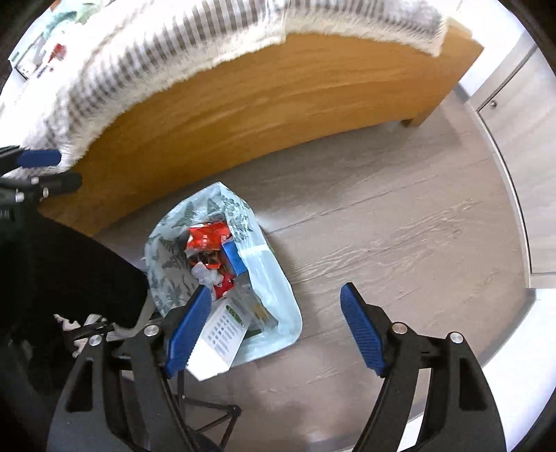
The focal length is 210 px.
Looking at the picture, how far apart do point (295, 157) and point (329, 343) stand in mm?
493

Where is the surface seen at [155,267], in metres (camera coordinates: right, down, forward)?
(-0.210, 0.064, 0.324)

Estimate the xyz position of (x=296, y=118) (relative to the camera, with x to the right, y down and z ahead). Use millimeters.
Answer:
(41, -226, 387)

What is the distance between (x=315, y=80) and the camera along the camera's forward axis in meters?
0.284

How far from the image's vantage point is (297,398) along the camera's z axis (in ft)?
1.450

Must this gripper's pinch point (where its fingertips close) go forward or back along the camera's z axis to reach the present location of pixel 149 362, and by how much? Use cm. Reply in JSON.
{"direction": "back", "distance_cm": 7.5}

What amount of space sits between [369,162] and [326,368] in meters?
0.566

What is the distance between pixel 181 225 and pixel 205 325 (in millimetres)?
171

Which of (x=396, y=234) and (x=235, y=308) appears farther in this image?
(x=396, y=234)

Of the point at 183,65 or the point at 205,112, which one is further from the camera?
the point at 205,112

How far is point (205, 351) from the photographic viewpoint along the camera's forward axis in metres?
0.253

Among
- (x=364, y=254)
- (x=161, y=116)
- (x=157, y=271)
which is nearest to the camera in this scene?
(x=161, y=116)

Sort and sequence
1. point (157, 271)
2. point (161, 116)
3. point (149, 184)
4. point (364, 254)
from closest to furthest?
point (161, 116)
point (157, 271)
point (149, 184)
point (364, 254)

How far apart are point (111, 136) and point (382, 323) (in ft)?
1.260

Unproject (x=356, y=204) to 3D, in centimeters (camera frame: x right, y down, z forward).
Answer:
(20.6, -6.7, 52.4)

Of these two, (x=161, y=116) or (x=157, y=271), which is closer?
(x=161, y=116)

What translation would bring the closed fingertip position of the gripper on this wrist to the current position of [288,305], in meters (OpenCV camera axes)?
(0.017, 0.076, 0.178)

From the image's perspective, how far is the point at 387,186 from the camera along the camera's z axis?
52.7 cm

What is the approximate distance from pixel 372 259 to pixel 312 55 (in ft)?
1.515

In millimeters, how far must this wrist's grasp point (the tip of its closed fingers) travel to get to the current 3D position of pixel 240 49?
254

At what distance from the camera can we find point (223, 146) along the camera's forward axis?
40.4 cm

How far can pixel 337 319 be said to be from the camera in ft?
1.565

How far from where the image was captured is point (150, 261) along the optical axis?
0.317m

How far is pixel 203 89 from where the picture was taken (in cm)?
23.6

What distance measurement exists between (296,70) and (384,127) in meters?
0.448

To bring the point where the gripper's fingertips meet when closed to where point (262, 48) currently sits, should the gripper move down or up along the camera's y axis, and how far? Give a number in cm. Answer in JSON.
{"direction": "up", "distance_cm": 26.6}

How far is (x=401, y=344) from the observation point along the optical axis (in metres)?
0.061
